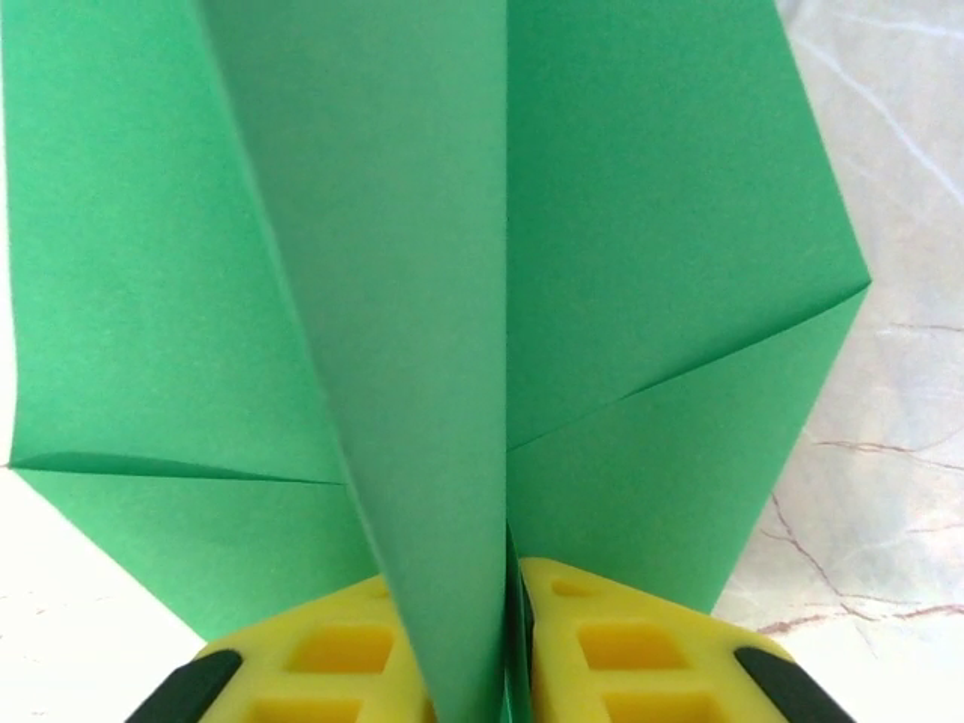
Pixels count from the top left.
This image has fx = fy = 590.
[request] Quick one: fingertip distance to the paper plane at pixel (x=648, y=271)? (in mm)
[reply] 54
